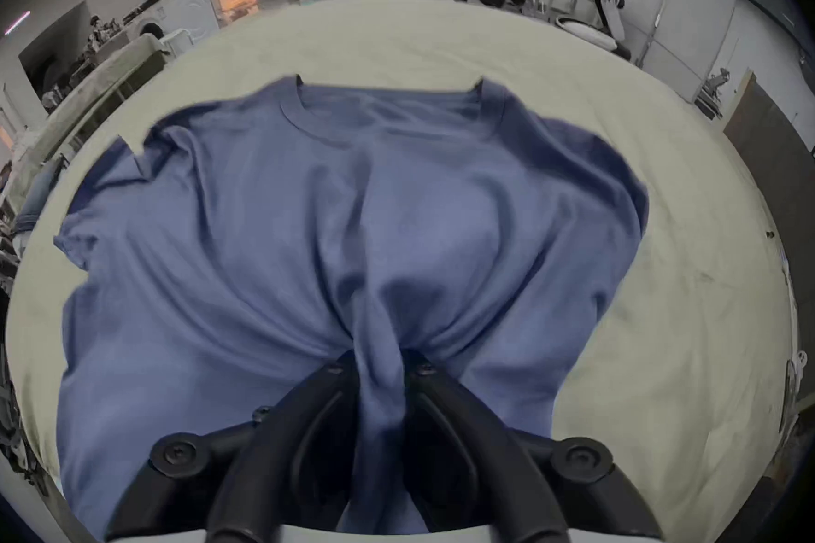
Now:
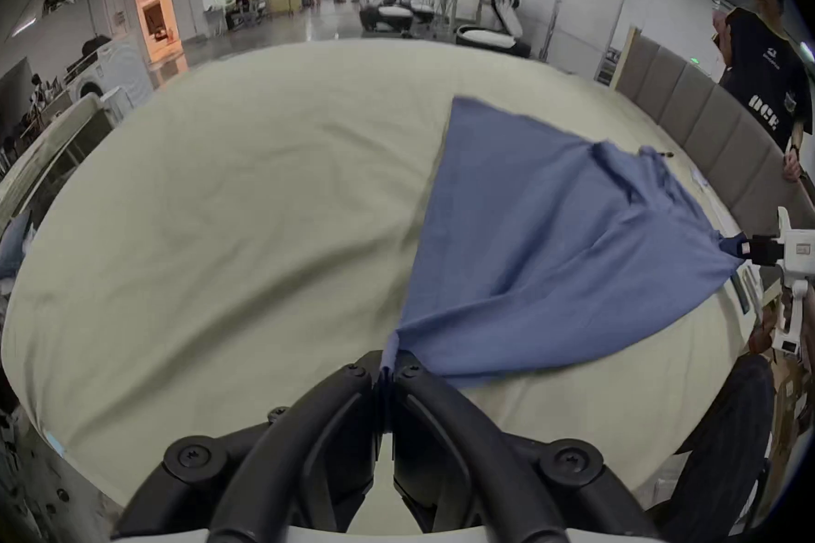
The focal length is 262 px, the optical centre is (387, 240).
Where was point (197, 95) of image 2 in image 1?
[267, 38]
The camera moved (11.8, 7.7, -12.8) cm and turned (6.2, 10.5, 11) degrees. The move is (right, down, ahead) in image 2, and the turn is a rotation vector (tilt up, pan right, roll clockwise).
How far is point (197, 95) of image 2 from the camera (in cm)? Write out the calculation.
Same point in image 1: (267, 38)
Lens distortion: too large to triangulate
Depth ~ 46.8 cm
